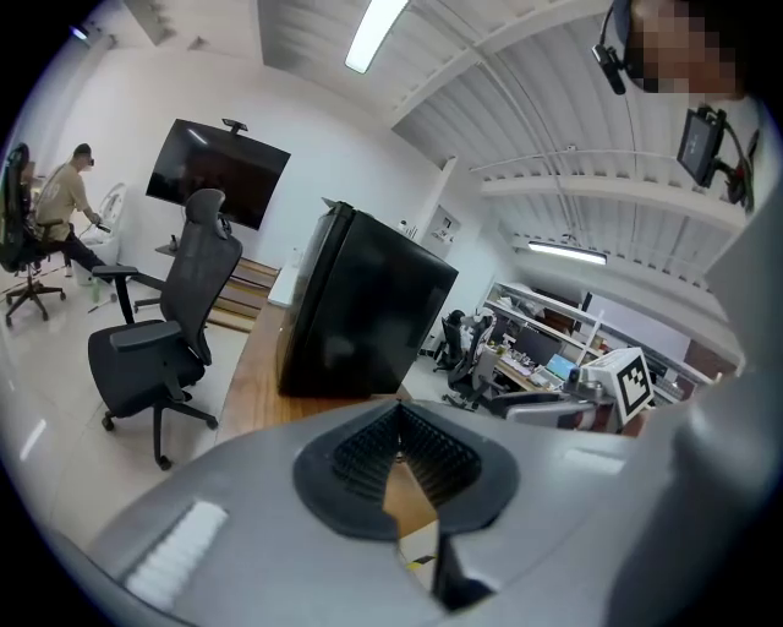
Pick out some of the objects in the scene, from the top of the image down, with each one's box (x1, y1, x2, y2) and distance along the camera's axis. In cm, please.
1. black mini fridge: [276, 202, 458, 398], 41.8 cm
2. black office chair: [433, 310, 464, 372], 259.8 cm
3. computer monitor: [489, 316, 509, 344], 316.3 cm
4. computer monitor: [514, 328, 560, 365], 213.9 cm
5. computer monitor: [546, 354, 577, 381], 170.8 cm
6. laptop: [530, 354, 577, 389], 168.7 cm

